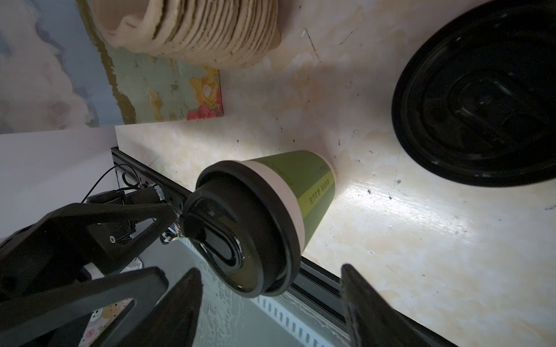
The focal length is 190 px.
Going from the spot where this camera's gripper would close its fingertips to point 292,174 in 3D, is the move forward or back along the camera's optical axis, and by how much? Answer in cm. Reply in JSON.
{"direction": "forward", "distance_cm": 4.0}

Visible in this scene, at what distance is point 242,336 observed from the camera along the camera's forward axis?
38.4 centimetres

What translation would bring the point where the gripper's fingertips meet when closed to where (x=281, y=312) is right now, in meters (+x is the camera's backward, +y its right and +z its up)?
(-0.202, 0.015, -0.157)

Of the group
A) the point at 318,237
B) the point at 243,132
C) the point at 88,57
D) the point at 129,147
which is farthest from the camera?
the point at 129,147

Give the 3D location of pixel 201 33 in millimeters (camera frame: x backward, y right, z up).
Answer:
(-123, -44, 79)

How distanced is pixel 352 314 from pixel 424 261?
0.135m

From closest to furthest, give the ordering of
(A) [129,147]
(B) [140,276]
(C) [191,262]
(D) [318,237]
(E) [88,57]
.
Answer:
(B) [140,276]
(E) [88,57]
(D) [318,237]
(C) [191,262]
(A) [129,147]

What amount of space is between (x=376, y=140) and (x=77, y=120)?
252 millimetres

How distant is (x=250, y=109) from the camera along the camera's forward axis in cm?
24.9

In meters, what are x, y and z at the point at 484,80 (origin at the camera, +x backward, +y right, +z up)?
(-0.116, 0.127, 0.048)

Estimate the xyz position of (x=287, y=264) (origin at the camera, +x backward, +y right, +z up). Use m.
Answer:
(-0.110, 0.009, -0.051)

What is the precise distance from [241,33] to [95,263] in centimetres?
21.3

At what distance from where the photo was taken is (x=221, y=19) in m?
0.124

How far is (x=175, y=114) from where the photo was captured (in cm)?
22.5

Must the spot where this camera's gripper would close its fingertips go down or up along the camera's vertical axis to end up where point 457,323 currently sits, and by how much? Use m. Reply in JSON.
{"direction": "down", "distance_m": 0.075}

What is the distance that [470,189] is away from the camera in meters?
0.144

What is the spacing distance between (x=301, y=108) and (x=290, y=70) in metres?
0.039

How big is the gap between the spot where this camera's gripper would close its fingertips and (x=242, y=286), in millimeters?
40

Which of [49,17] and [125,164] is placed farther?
[125,164]

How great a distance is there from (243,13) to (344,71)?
9.7cm

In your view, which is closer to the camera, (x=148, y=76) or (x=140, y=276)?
(x=140, y=276)

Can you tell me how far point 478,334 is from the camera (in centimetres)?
16.0

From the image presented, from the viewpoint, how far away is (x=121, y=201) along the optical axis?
0.370 metres

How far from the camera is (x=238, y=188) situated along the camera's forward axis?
0.371 feet

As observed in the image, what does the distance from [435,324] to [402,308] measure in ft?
0.081

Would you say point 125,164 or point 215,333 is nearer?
point 215,333

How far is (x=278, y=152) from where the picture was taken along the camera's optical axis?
23.8 centimetres
